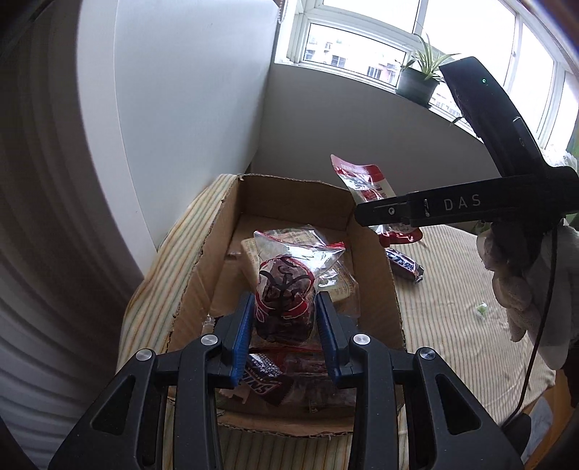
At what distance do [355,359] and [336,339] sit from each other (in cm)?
1.1

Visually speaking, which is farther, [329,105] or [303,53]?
[303,53]

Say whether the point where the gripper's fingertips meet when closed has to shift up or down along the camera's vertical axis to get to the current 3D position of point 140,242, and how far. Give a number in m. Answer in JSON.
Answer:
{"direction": "up", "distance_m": 0.032}

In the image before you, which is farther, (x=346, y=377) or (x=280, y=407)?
(x=280, y=407)

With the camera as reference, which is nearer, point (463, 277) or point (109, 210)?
point (109, 210)

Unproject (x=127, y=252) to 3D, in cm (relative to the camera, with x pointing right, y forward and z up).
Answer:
(-14.1, 16.3, -1.1)

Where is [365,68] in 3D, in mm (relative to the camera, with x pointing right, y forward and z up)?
(517, 1052, 1106)

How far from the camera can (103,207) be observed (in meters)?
0.124

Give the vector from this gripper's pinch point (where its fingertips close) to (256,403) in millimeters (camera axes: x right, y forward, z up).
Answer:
(-24, 18, -102)

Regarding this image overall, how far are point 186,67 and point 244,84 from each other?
0.864 feet

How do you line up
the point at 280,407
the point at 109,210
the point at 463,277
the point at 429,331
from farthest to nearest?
1. the point at 463,277
2. the point at 429,331
3. the point at 280,407
4. the point at 109,210

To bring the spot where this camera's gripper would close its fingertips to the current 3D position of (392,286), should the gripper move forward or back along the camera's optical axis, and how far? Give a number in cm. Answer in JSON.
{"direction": "forward", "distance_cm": 5.2}

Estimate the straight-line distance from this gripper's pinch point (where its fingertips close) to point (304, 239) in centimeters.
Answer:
10.0

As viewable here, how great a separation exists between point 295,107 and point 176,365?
754 millimetres

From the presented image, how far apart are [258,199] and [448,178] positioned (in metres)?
0.851

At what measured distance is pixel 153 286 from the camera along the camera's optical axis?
8.11 inches

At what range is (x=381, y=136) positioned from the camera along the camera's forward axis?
0.664m

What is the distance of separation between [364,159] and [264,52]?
50.6 centimetres

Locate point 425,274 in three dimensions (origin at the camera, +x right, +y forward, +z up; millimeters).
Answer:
(211, 285, -51)

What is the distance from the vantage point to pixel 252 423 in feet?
0.390

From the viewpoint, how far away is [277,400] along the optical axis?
0.134 metres

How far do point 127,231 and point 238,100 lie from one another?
37.0 centimetres

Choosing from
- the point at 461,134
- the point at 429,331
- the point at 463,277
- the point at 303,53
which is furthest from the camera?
the point at 303,53

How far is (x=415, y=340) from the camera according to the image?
20.9 cm

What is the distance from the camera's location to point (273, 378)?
13.5 centimetres

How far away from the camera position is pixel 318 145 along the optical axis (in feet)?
2.385

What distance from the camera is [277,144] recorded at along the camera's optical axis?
74.1 cm
